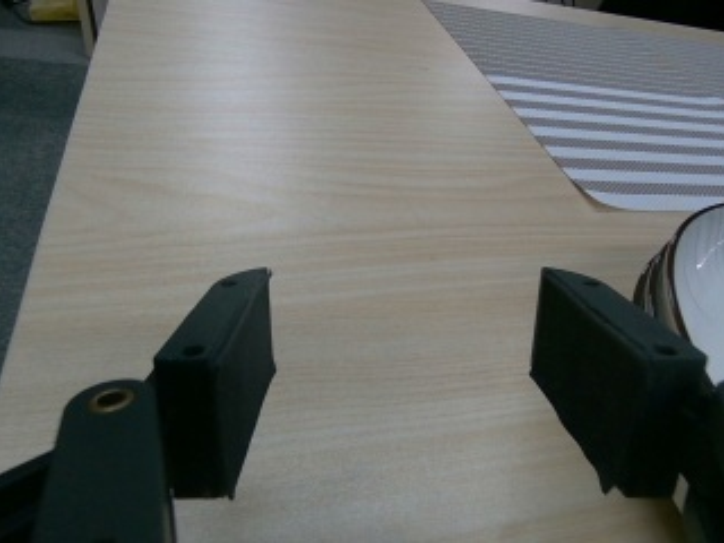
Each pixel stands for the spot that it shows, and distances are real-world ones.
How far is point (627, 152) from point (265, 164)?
235 millimetres

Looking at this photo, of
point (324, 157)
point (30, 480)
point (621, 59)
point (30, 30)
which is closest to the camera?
point (30, 480)

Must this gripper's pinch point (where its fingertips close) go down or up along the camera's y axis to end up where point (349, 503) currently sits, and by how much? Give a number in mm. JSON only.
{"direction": "down", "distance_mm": 55}

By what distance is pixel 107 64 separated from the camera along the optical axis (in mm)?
264

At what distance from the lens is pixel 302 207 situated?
212 millimetres

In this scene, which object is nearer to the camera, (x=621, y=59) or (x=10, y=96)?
(x=621, y=59)

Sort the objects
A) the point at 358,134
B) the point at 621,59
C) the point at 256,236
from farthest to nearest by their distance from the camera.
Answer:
the point at 621,59, the point at 358,134, the point at 256,236

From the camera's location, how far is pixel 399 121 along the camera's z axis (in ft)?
0.928

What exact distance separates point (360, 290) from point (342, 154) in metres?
0.090

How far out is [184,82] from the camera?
266mm

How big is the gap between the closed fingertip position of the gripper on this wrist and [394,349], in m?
0.060

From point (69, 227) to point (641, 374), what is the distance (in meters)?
0.186

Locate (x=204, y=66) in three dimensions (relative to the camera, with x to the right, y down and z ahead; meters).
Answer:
(-0.090, -0.118, 0.282)

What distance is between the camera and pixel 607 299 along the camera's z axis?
0.283 ft

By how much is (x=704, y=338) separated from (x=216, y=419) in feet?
0.580

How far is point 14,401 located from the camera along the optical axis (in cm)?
13.3

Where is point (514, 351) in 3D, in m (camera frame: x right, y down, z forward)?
(0.056, 0.030, 0.180)

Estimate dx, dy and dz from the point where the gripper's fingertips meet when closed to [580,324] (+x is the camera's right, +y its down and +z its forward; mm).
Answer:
(28, 2, -28)

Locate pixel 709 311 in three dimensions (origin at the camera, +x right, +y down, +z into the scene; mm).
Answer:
(129, 15, 180)

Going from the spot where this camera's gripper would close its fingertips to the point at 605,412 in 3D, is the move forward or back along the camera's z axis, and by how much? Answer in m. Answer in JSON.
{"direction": "back", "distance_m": 0.035}

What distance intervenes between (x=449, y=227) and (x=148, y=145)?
0.461 feet

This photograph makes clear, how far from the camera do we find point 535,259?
8.66 inches

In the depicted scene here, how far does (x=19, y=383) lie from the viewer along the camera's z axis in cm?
13.7

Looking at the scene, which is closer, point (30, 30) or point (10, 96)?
point (10, 96)

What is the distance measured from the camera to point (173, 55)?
28.5 centimetres

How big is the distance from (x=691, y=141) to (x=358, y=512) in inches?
14.20

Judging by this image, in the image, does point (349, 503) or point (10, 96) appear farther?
point (10, 96)
